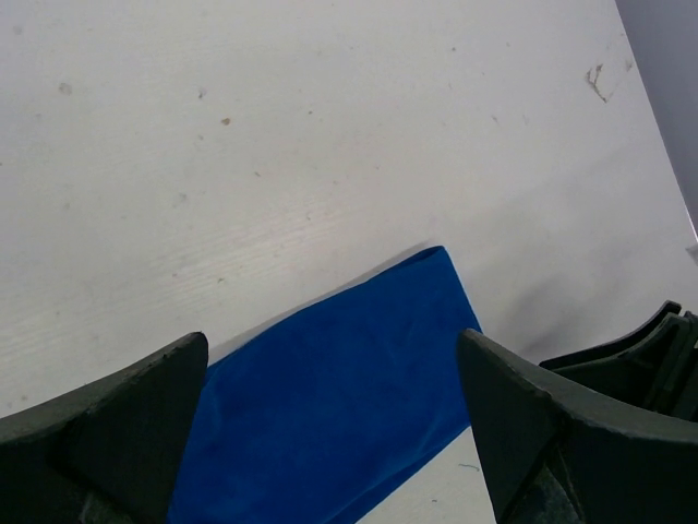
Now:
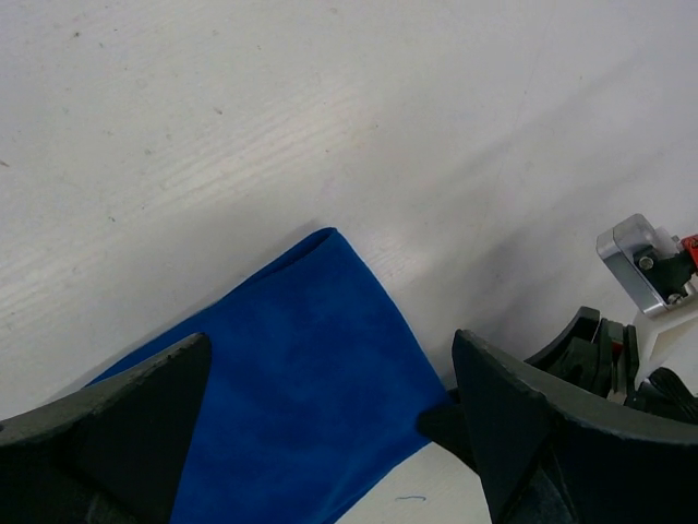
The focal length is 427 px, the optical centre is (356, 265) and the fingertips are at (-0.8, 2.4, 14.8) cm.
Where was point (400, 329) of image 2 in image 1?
[473, 322]
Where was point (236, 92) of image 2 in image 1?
[388, 157]
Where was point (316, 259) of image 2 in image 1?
[430, 263]
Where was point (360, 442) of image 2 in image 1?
[443, 403]
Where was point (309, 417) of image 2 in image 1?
[412, 375]
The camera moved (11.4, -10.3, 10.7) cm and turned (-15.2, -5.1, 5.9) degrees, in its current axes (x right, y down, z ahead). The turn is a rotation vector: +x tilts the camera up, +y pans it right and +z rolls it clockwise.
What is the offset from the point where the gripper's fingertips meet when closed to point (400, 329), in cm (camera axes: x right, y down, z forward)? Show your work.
Match in image 1: (473, 322)
Lens distortion: small
Without the rotation = (473, 322) rotated by (15.2, 5.1, -5.9) degrees = (515, 193)
Parallax in y = 193 − 329 = -136 px
Pixels from centre = 193 − 265 = -72 px
Depth = (focal length × move down − pixels from centre × move ahead) ÷ parallax = (427 × (-10.3) − (-72) × 10.7) ÷ (-136) = (-4398.1 − (-770.4)) ÷ (-136) = -3627.7 ÷ (-136) = 26.7 cm
Right of the camera = (x − centre x) × depth ÷ focal length = (400 − 356) × 26.7 ÷ 427 = 2.8 cm
Down from the camera = (y − centre y) × depth ÷ focal length = (329 − 265) × 26.7 ÷ 427 = 4.0 cm
From the fingertips = (right, down, depth) − fingertips = (2.8, 4.0, 26.7) − (-0.8, 2.4, 14.8) = (3.6, 1.6, 11.9) cm
Is that point where the fingertips would close? no
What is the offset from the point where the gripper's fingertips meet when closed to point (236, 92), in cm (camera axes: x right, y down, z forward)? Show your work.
Match in image 1: (388, 157)
Lens distortion: small
Without the rotation = (388, 157) rotated by (15.2, 5.1, -5.9) degrees = (414, 17)
Parallax in x = 414 − 236 = 178 px
Pixels from centre = 414 − 356 = 58 px
Depth = (focal length × move right − pixels from centre × move ahead) ÷ parallax = (427 × 11.4 − 58 × 10.7) ÷ 178 = (4867.8 − 620.6) ÷ 178 = 4247.2 ÷ 178 = 23.9 cm
Right of the camera = (x − centre x) × depth ÷ focal length = (236 − 356) × 23.9 ÷ 427 = -6.7 cm
Down from the camera = (y − centre y) × depth ÷ focal length = (92 − 265) × 23.9 ÷ 427 = -9.7 cm
From the fingertips = (right, down, depth) − fingertips = (-6.7, -9.7, 23.9) − (-0.8, 2.4, 14.8) = (-5.9, -12.1, 9.1) cm
Is that point where the fingertips would close? no
